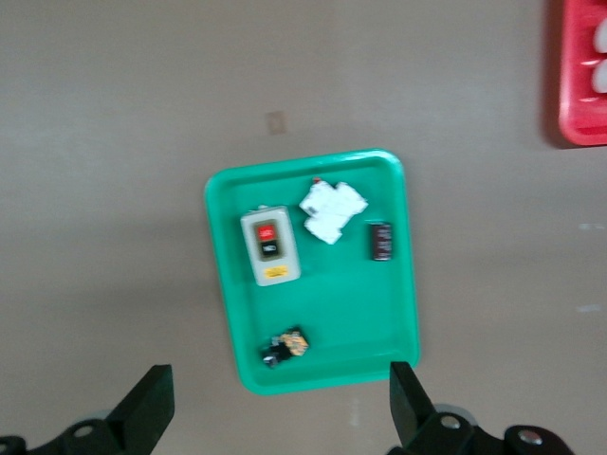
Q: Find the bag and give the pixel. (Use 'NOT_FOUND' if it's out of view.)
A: NOT_FOUND
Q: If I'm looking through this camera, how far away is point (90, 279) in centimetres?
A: approximately 53.1 cm
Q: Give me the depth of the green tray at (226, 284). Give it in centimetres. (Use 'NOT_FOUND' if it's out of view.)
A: approximately 50.5 cm
